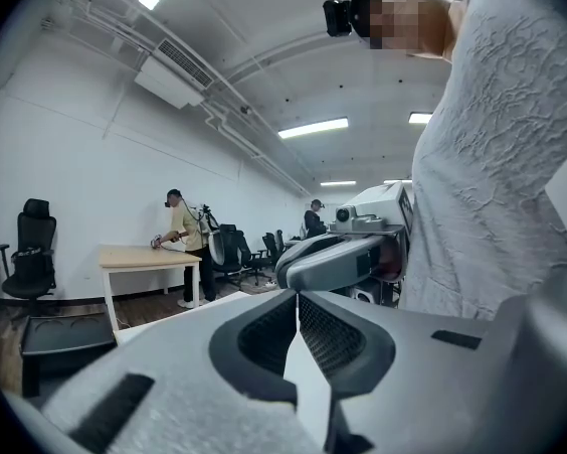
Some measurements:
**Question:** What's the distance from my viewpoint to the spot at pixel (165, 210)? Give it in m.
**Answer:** 1.969

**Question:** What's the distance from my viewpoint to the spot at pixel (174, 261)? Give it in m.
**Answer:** 1.317

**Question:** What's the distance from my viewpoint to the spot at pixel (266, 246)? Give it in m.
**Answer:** 4.051

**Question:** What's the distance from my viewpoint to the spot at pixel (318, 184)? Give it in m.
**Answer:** 5.987

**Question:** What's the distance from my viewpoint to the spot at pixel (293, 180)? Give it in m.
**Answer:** 4.515

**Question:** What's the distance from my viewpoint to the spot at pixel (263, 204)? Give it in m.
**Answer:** 4.224

